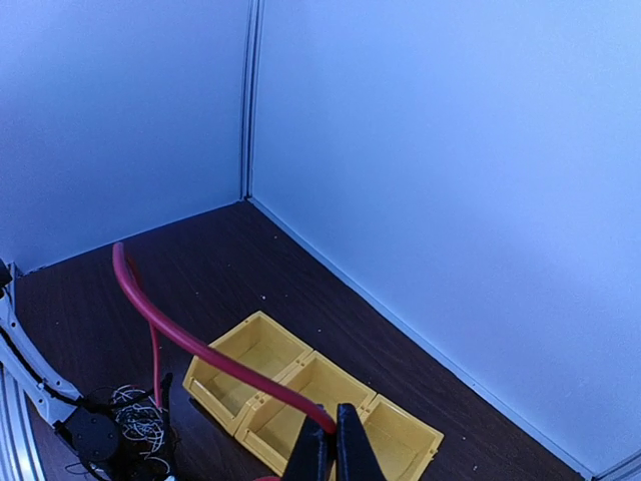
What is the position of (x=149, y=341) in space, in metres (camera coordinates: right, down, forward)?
(-0.326, 0.191, 0.555)

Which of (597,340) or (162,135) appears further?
(162,135)

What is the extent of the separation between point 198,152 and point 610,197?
0.91 meters

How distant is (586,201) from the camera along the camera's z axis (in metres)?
0.37

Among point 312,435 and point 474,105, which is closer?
point 312,435

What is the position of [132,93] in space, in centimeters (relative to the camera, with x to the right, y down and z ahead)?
(-44.6, -33.5, 65.1)

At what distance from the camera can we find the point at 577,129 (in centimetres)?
35.0

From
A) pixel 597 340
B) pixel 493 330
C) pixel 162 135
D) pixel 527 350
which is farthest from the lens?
pixel 162 135

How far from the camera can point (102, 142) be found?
2.160 ft

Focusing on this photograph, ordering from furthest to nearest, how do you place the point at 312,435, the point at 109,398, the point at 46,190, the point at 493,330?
the point at 46,190, the point at 493,330, the point at 109,398, the point at 312,435

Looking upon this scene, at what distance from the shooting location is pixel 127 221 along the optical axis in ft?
2.65

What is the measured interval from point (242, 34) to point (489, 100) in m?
0.65

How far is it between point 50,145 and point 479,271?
911mm

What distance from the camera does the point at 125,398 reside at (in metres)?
0.45

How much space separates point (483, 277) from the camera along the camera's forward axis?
1.739 ft

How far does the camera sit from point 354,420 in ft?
0.26

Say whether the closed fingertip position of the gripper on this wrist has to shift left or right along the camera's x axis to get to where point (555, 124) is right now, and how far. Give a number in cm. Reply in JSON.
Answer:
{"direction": "right", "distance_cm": 31.1}

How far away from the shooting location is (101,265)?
2.243 feet

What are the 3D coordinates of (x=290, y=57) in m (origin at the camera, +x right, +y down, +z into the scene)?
(-0.081, -0.422, 0.717)

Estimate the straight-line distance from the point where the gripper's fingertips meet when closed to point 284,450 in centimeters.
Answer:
44.0

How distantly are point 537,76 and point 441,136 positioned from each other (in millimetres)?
190

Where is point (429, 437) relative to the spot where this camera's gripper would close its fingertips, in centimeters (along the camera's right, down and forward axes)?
(14.9, 23.3, 32.7)

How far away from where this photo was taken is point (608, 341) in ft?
1.23

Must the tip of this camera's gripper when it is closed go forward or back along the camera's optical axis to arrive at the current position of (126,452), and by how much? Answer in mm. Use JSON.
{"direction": "forward", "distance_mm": 196}

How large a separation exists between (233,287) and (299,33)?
0.58 m

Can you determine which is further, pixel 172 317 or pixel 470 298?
pixel 172 317

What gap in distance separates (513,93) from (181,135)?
0.76m
